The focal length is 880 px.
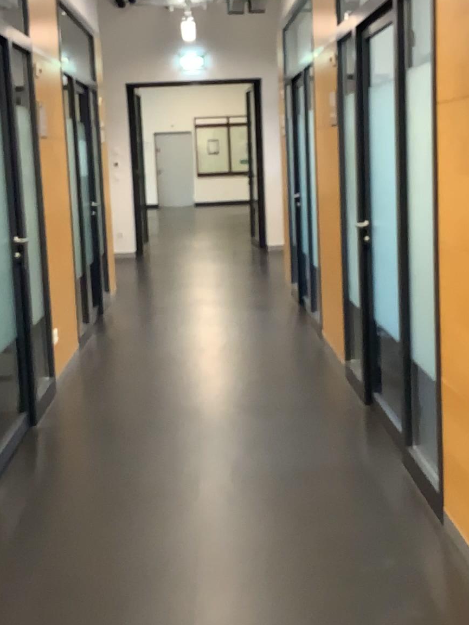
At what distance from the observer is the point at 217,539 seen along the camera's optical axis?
3301 mm

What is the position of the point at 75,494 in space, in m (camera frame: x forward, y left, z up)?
(3.79, 0.67, -0.77)

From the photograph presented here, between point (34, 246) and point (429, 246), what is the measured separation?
2.53 metres

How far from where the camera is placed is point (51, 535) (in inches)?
134

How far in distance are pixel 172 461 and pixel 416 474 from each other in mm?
1120

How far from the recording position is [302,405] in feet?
16.1

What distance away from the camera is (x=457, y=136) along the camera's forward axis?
2.81 m

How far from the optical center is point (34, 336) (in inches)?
196

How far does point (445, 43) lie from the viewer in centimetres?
287

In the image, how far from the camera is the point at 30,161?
489cm

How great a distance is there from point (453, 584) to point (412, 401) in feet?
4.69

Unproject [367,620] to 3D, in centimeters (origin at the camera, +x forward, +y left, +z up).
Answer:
(271, -40, -93)

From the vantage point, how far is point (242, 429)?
4.53 m

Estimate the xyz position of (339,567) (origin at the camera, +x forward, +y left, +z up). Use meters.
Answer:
(3.04, -0.36, -0.87)

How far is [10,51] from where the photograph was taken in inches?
178
